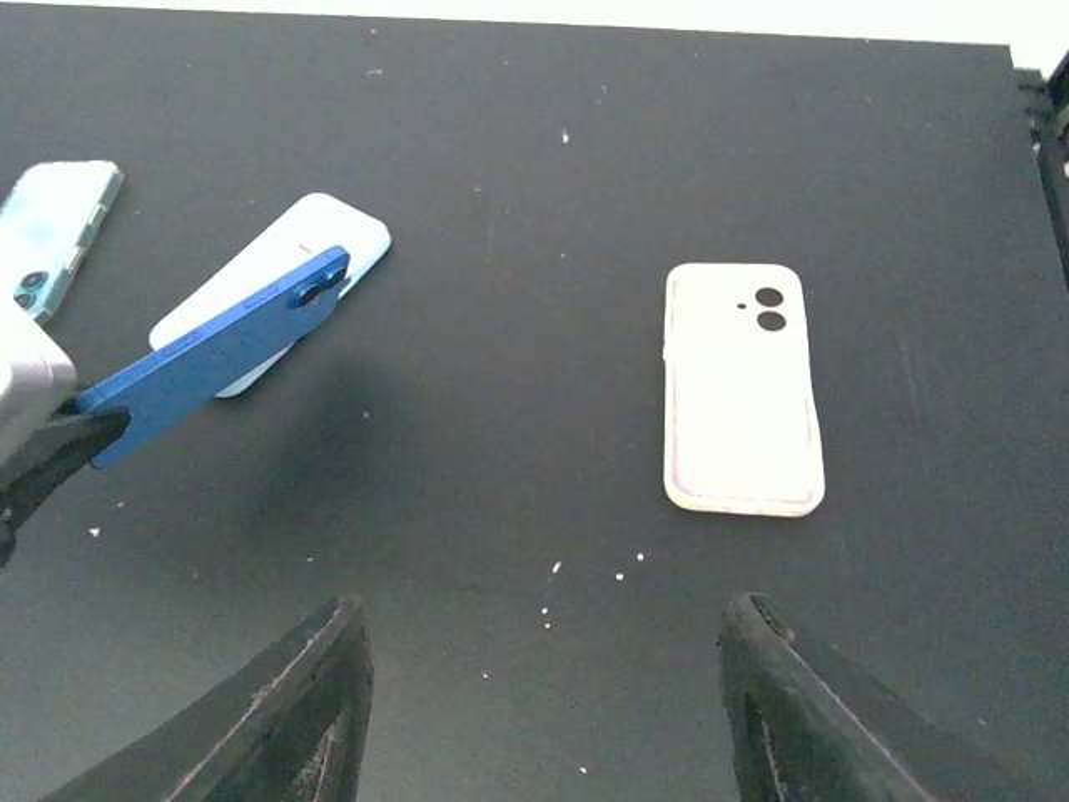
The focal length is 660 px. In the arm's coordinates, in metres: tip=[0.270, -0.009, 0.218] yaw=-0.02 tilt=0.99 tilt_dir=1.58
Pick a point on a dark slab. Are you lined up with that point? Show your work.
Dark slab: at (458, 441)
Where the gripper would land if lowered vertically: (568, 735)
Offset right in the picture ≈ -0.055 m
Offset up in the picture ≈ 0.142 m
Picture right, in the arm's axes = (cos(yaw), sin(yaw)) = (cos(-0.02), sin(-0.02)) = (1.000, -0.020)
Picture up, in the arm's axes = (-sin(yaw), cos(yaw)) = (0.020, 1.000)
Move = offset right * picture right + offset up * picture up = -0.055 * (1.000, -0.020) + 0.142 * (0.020, 1.000) = (-0.052, 0.143) m
New position = tip + move = (0.270, -0.009) + (-0.052, 0.143) = (0.218, 0.134) m
Length of the move = sqrt((-0.052)^2 + 0.143^2) = 0.152 m
Lined up (within 0.02 m)? 0.152 >= 0.02, so no
